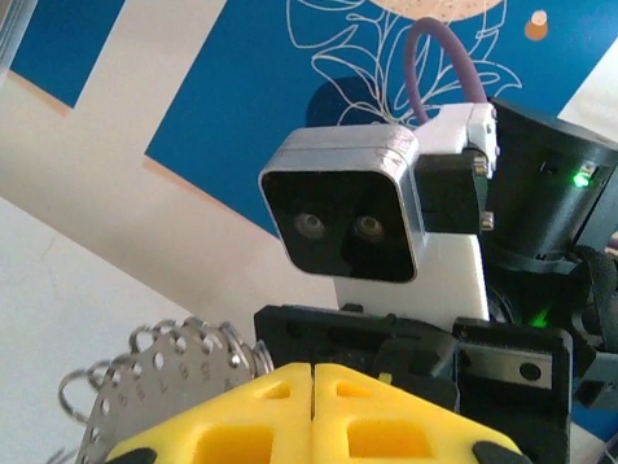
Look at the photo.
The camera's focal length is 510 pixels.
Of pixel 288,170 and pixel 45,198, the more distant from the viewpoint is pixel 45,198.
Between pixel 500,427 and pixel 241,191, the lens is nearest to pixel 500,427.
Along the optical axis, pixel 492,82 is offset behind pixel 410,410 by 53.5 cm.
Along the camera's viewing axis, pixel 27,437 is 40.9 cm out.
